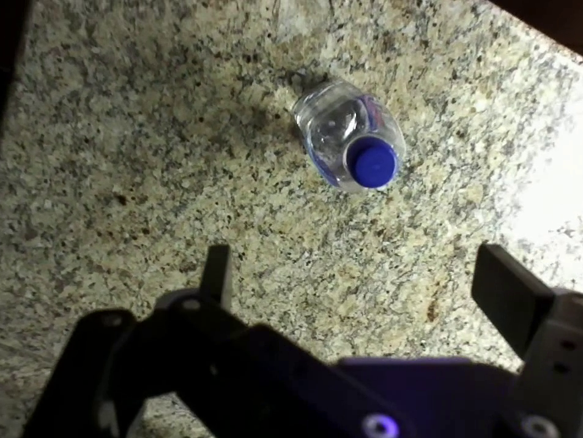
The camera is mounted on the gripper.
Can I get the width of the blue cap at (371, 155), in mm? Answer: I'd estimate 31 millimetres.
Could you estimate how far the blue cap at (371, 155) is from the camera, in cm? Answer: Looks like 27.7 centimetres.
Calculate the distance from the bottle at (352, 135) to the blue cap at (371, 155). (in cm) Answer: About 3.9 centimetres.
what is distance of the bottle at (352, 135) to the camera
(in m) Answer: Looks like 0.310 metres.
